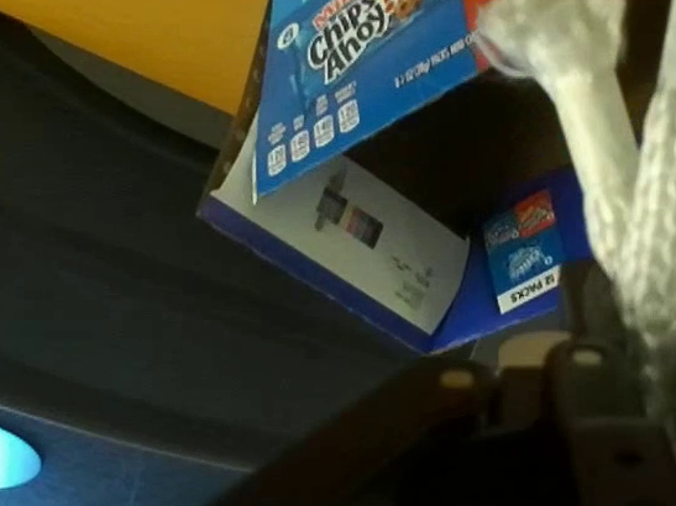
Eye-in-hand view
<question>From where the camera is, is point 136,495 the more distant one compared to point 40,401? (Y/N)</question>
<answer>Y.</answer>
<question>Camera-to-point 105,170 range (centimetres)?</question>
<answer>72.7</answer>
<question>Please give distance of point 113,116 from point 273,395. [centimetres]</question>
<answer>25.4</answer>
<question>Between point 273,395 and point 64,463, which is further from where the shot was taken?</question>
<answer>point 64,463</answer>
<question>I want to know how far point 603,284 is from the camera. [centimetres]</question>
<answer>14.8</answer>
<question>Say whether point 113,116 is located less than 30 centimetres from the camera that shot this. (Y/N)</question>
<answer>N.</answer>
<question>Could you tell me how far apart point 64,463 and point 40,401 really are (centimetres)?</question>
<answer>295.5</answer>
